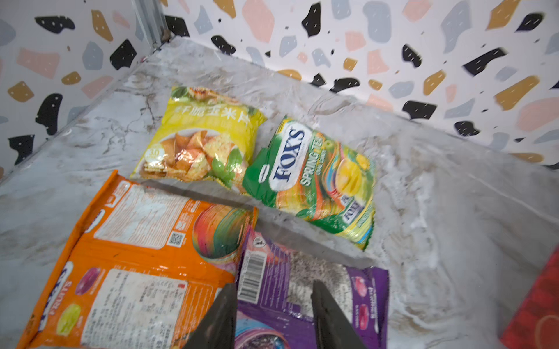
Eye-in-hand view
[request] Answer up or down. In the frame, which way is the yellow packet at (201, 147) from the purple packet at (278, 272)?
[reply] up
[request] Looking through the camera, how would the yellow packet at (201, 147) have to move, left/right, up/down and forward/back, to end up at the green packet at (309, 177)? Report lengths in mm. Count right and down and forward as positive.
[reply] (+115, +30, +10)
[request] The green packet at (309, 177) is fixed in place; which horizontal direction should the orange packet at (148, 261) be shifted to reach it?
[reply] right
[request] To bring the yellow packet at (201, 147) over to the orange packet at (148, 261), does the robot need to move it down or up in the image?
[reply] down
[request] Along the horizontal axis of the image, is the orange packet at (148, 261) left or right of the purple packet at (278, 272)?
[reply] left
